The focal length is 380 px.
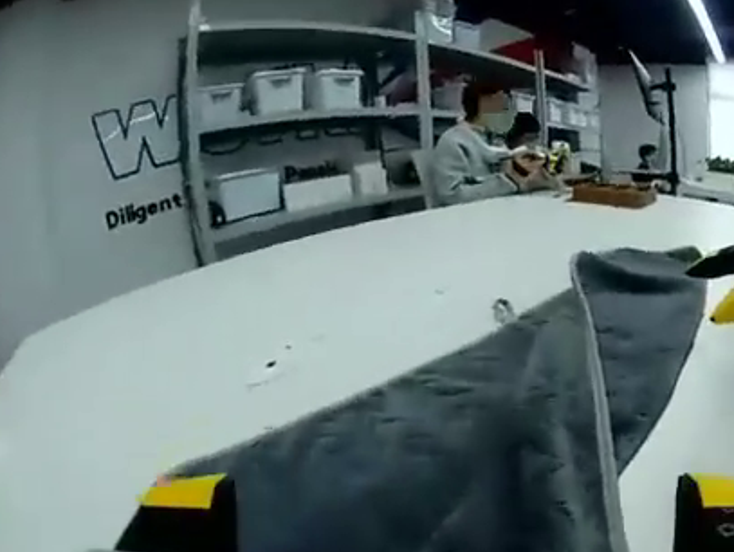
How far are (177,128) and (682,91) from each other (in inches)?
247.55

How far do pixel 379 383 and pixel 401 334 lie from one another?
0.088 m

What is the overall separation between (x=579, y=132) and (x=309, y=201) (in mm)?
3648

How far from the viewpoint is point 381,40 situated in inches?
89.96

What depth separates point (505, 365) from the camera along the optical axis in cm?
27.3

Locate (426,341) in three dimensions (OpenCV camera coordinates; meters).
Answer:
(0.055, 0.061, 0.349)

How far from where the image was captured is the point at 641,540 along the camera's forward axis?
0.110 meters

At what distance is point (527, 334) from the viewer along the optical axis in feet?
1.030

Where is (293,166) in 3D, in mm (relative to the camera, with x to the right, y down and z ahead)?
(-559, -787, 2669)

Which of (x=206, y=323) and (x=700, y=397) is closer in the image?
(x=700, y=397)

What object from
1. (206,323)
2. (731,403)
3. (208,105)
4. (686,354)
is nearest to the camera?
(731,403)

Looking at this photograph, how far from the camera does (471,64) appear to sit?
9.552 feet

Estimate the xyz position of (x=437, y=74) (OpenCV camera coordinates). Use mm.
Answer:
(545, -1858, 3118)

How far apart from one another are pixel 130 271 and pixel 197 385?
2267mm

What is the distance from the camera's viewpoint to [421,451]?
0.662 ft

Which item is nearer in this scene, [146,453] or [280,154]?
[146,453]

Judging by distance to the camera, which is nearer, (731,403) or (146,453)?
(731,403)

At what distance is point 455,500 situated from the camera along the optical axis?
0.159 metres

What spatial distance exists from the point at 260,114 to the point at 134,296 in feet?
4.783

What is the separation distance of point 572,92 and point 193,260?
4.701 meters

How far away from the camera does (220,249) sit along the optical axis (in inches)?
93.90

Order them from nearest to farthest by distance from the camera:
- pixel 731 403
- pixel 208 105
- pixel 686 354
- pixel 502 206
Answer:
pixel 731 403, pixel 686 354, pixel 502 206, pixel 208 105

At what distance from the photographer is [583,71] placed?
12.503 feet
